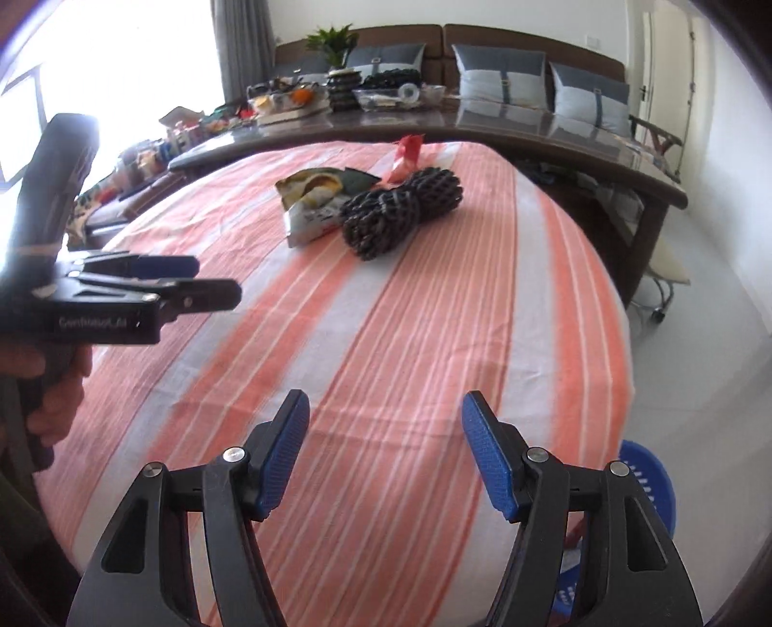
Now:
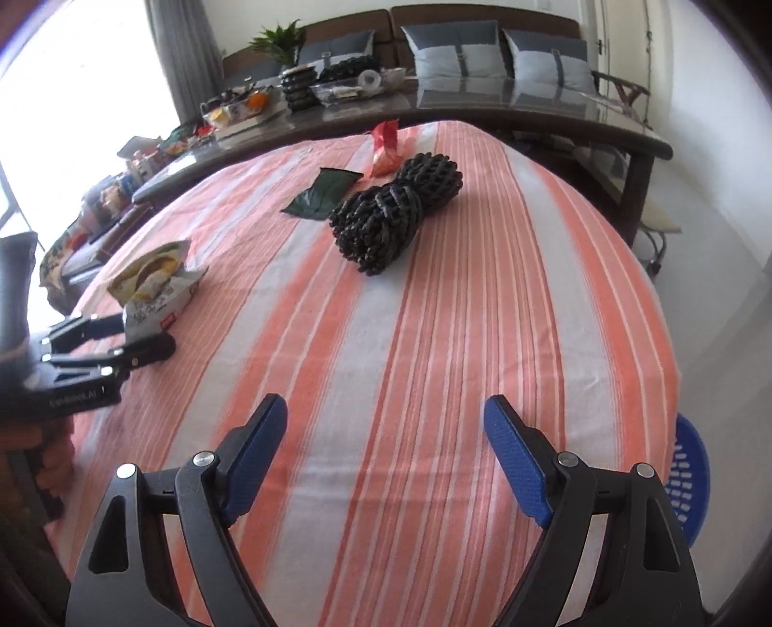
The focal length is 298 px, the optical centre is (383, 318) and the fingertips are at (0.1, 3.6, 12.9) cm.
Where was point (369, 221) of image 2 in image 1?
[369, 214]
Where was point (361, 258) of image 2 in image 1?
[358, 244]
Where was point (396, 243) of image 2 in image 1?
[390, 236]
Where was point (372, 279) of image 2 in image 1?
[365, 264]
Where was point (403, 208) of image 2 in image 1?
[400, 208]
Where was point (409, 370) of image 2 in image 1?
[377, 337]
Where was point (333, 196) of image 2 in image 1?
[351, 193]
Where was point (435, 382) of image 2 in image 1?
[396, 350]
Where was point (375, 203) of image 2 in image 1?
[378, 201]
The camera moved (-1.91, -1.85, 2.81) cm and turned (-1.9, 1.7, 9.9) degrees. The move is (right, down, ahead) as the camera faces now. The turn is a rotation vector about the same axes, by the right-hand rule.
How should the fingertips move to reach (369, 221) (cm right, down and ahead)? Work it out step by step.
In image 1: (369, 214)
Lens distortion: small
With the camera's turn undone = (369, 214) rotated by (1.9, -1.7, -9.9) degrees = (341, 207)
Parallax in x = 341 − 369 = -28 px
Pixels from centre = 341 − 383 = -42 px
Depth = (focal length × move right − pixels from centre × move ahead) ÷ parallax = (298 × (-1.91) − (-42) × 2.81) ÷ (-28) = (-569.18 − (-118.02)) ÷ (-28) = -451.16 ÷ (-28) = 16.1 cm
Right of the camera ≈ -0.8 cm
Down from the camera ≈ -5.5 cm
Offset = (right, down, depth) − fingertips = (-0.8, -5.5, 16.1) − (0.1, 3.6, 12.9) = (-0.9, -9.1, 3.2) cm
Between the fingers? no
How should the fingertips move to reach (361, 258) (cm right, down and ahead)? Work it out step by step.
In image 1: (358, 244)
Lens distortion: small
With the camera's turn undone = (358, 244) rotated by (1.9, -1.7, -9.9) degrees = (335, 239)
Parallax in x = 335 − 361 = -26 px
Pixels from centre = 335 − 383 = -48 px
Depth = (focal length × move right − pixels from centre × move ahead) ÷ parallax = (298 × (-1.91) − (-48) × 2.81) ÷ (-26) = (-569.18 − (-134.88)) ÷ (-26) = -434.3 ÷ (-26) = 16.7 cm
Right of the camera = (x − centre x) × depth ÷ focal length = (361 − 383) × 16.7 ÷ 298 = -1.2 cm
Down from the camera = (y − centre y) × depth ÷ focal length = (258 − 318) × 16.7 ÷ 298 = -3.4 cm
Offset = (right, down, depth) − fingertips = (-1.2, -3.4, 16.7) − (0.1, 3.6, 12.9) = (-1.3, -7.0, 3.8) cm
Between the fingers? no
